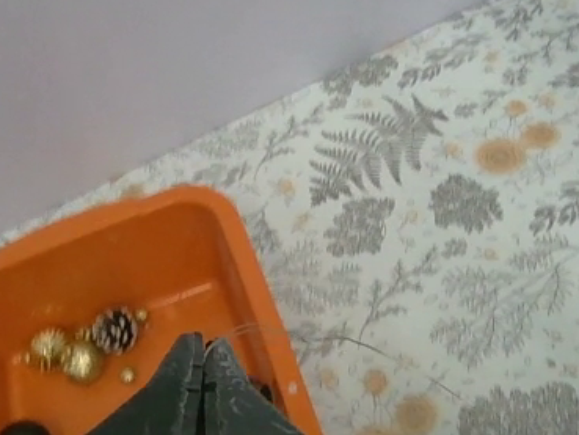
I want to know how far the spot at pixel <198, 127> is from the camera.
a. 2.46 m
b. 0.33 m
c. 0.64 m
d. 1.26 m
c

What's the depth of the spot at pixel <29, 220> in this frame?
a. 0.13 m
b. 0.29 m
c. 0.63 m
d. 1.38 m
c

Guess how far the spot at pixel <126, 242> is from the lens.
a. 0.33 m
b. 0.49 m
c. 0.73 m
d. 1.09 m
b

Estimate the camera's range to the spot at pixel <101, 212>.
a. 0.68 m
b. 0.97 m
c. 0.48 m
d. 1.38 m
c

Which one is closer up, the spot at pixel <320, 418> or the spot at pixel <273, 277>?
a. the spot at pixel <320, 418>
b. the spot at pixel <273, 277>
a

